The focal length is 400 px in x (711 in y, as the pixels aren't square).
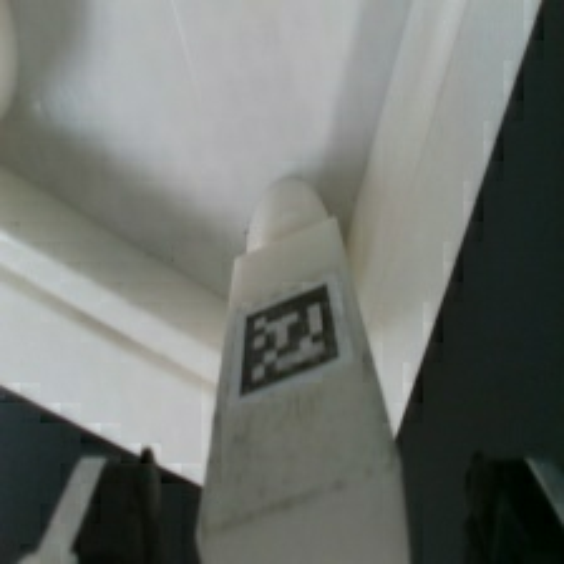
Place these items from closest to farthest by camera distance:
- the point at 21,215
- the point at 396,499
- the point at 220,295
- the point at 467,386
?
the point at 396,499 → the point at 21,215 → the point at 220,295 → the point at 467,386

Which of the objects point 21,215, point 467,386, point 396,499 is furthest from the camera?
point 467,386

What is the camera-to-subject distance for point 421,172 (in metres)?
0.123

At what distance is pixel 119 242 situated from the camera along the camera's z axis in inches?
5.70

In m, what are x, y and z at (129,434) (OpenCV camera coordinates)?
(-0.054, 0.031, 0.138)

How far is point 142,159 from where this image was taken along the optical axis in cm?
14.2

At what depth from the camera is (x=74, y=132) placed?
13.8 cm

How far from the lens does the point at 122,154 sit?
0.141 m

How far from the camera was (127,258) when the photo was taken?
5.53 inches

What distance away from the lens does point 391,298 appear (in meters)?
0.132

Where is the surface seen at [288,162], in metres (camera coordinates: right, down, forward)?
(0.001, -0.024, 0.146)

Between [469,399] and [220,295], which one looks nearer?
[220,295]

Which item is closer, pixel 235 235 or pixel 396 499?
pixel 396 499

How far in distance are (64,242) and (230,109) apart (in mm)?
59

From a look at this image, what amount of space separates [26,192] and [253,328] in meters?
0.094

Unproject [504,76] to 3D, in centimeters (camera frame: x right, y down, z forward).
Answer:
(6.5, -3.4, 11.9)

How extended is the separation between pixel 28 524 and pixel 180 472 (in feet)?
0.264

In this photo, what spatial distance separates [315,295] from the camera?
9.4cm

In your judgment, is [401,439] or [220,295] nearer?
[220,295]

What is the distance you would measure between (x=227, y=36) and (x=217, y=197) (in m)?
0.032

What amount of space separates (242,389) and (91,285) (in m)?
0.068

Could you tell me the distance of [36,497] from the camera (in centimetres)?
16.9

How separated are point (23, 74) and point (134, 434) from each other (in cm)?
7.7
